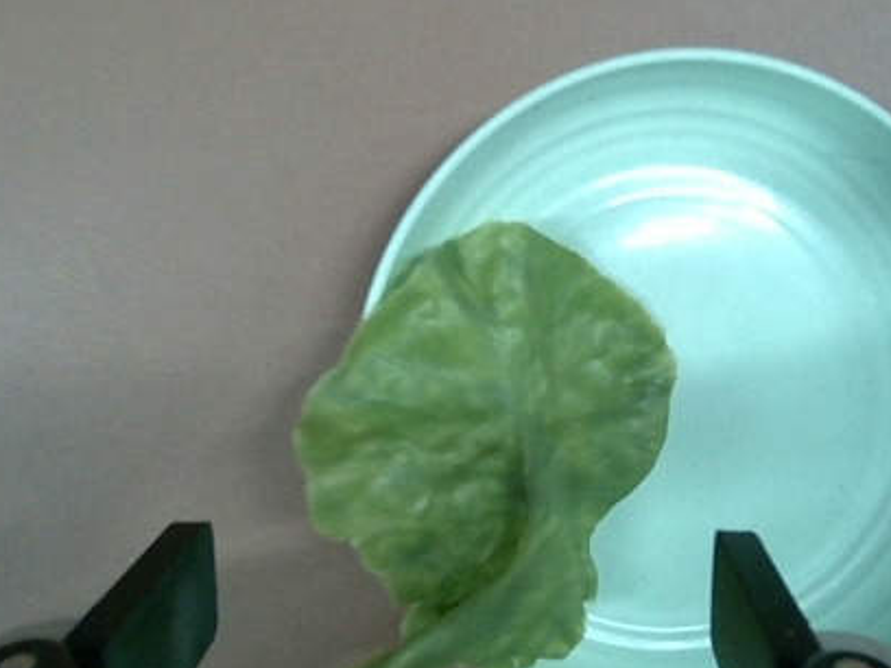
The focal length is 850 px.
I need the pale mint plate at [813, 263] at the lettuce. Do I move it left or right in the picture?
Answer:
left
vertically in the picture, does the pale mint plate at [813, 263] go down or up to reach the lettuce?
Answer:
down
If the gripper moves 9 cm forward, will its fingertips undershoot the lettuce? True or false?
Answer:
false
